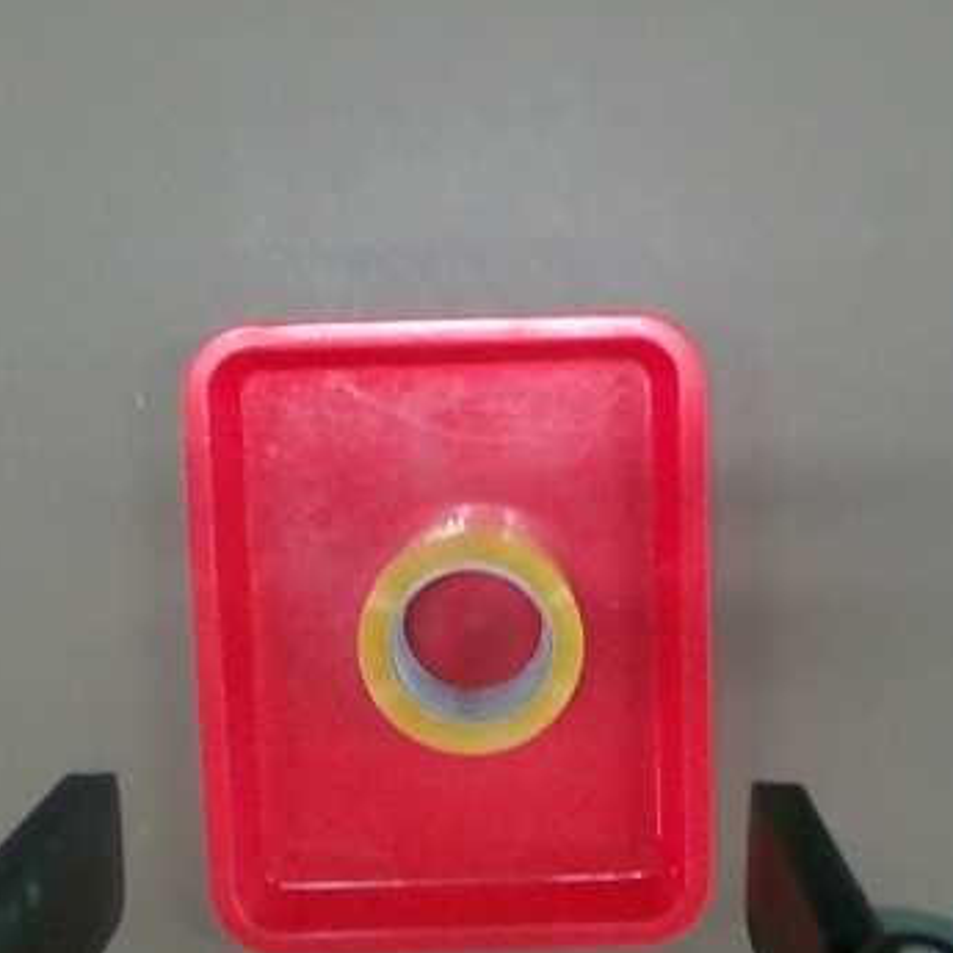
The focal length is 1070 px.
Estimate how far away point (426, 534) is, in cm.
57.1
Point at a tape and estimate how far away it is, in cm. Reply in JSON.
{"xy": [462, 719], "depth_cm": 53.7}
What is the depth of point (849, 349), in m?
0.568
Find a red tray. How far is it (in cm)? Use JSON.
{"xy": [346, 440], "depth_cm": 56.9}
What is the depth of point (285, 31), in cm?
55.6
